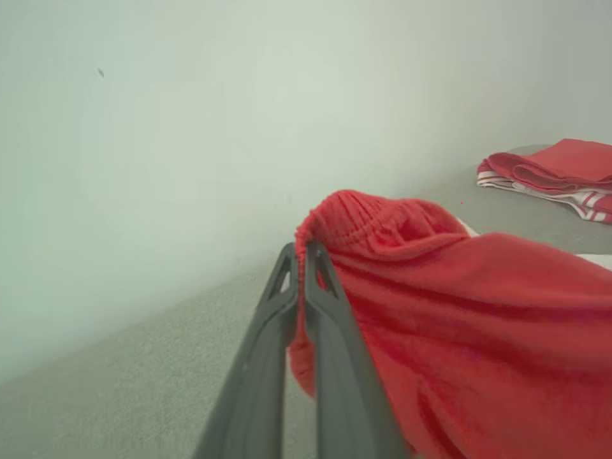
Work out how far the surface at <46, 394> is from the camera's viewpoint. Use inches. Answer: Roughly 10 in
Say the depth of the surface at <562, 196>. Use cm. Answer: Roughly 37 cm
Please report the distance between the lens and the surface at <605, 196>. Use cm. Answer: Roughly 34 cm
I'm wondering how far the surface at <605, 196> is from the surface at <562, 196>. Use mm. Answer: Roughly 39 mm
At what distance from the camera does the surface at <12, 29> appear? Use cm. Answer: Roughly 30 cm
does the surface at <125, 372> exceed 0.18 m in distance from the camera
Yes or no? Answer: Yes
